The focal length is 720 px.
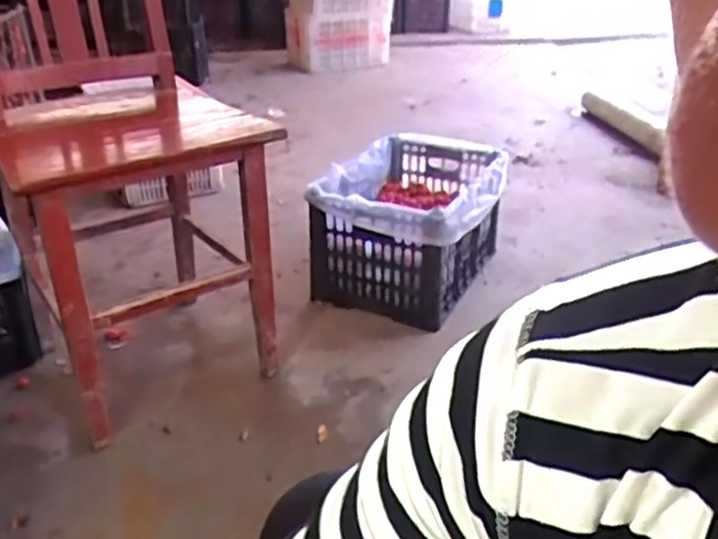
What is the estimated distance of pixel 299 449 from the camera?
1.30m

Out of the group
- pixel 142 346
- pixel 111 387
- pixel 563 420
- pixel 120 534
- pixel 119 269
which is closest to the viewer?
pixel 563 420

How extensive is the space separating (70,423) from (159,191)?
33.34 inches

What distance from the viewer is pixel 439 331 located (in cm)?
164.4

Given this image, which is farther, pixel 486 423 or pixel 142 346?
pixel 142 346

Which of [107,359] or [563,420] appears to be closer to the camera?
[563,420]

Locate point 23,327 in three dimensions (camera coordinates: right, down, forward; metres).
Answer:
(-0.698, 0.120, 1.490)

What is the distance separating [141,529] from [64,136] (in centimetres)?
64.0

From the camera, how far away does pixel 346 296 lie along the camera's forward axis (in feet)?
5.59

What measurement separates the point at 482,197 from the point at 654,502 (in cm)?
149.3

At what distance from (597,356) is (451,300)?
150.0 centimetres

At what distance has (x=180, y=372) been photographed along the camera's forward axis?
4.845 ft

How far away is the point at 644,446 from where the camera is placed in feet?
0.69

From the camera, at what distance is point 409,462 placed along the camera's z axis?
274 millimetres

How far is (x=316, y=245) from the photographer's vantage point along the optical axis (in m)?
1.70

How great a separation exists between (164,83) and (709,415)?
143.5cm

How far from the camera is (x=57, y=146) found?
1.11m

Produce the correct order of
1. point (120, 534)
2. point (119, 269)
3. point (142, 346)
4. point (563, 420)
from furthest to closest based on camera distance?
1. point (119, 269)
2. point (142, 346)
3. point (120, 534)
4. point (563, 420)

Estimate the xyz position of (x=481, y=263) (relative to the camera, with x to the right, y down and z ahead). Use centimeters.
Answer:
(32.2, -1.6, 187.4)

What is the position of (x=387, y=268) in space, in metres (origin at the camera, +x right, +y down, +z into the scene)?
(0.064, -0.003, 1.609)

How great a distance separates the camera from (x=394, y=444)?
0.931 feet

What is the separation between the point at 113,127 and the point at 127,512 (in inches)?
26.09
